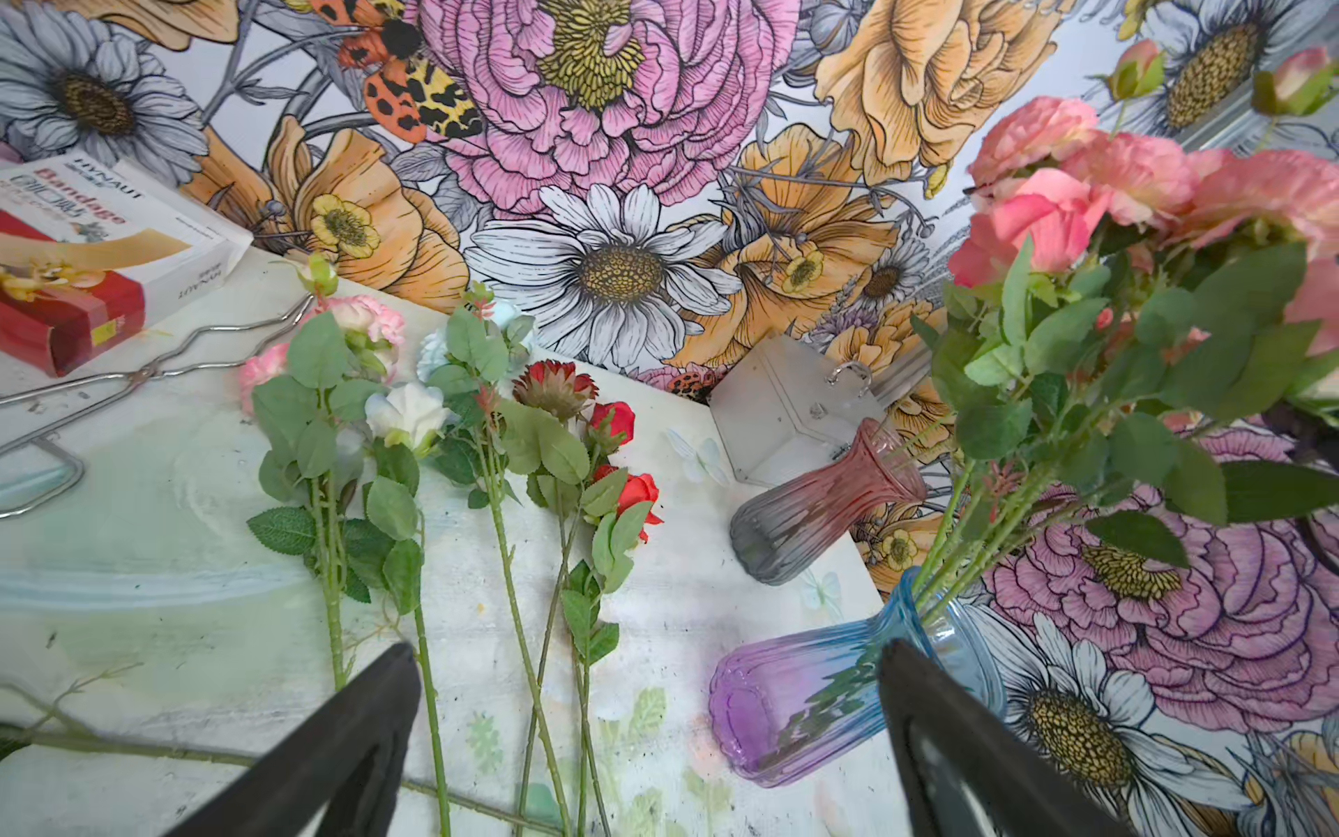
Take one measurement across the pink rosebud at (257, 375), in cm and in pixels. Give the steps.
Real size ≈ 4.6 cm
Endpoints: (240, 398), (283, 343)
Size in pixels = √((283 - 240)² + (398 - 343)²) = 70 px
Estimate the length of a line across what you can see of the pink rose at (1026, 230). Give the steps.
Real size ≈ 5.3 cm
Endpoints: (1004, 199), (1055, 272)
Size in pixels = √((1055 - 1004)² + (272 - 199)²) = 89 px
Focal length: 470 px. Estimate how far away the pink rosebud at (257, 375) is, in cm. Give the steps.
Distance from the camera = focal length · real size / size in pixels = 470 · 4.6 / 70 = 30.9 cm
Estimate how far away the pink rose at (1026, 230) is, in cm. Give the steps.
Distance from the camera = focal length · real size / size in pixels = 470 · 5.3 / 89 = 28.0 cm
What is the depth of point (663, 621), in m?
0.467
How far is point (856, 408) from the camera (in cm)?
71.4
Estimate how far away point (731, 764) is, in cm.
41.9
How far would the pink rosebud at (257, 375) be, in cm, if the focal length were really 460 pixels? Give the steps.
Distance from the camera = focal length · real size / size in pixels = 460 · 4.6 / 70 = 30.2 cm
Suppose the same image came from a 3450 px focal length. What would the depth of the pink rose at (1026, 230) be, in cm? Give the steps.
Distance from the camera = focal length · real size / size in pixels = 3450 · 5.3 / 89 = 205.4 cm
